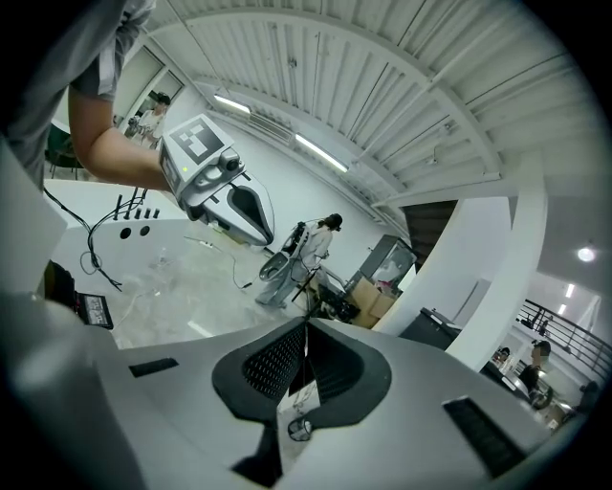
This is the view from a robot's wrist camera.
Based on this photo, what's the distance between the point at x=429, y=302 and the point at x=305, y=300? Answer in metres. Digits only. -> 1.90
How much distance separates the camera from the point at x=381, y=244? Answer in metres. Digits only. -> 2.43
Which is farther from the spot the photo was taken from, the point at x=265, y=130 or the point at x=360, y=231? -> point at x=360, y=231
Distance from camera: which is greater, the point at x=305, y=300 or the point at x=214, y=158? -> point at x=305, y=300
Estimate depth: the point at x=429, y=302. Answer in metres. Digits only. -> 1.31
